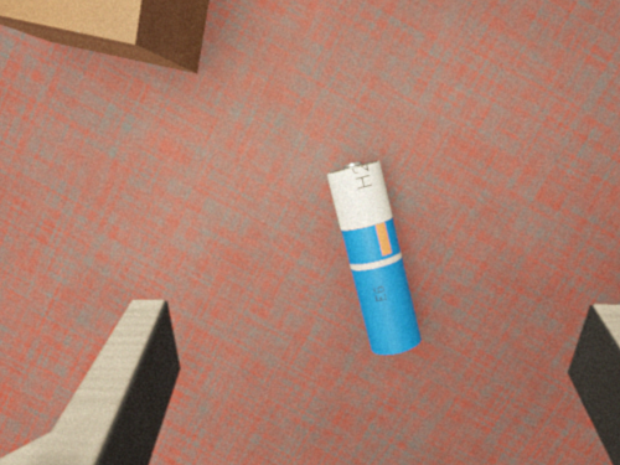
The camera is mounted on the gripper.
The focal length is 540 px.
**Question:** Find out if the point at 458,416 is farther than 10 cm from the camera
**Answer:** yes

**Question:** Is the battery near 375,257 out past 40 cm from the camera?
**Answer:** no

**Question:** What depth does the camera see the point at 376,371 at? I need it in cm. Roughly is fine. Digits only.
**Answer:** 20

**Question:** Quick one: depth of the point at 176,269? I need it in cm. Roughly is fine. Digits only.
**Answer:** 20

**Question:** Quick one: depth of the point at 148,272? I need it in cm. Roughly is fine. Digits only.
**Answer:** 21

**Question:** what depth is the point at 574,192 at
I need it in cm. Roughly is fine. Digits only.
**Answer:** 19

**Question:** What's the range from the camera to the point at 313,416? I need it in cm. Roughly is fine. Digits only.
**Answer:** 21

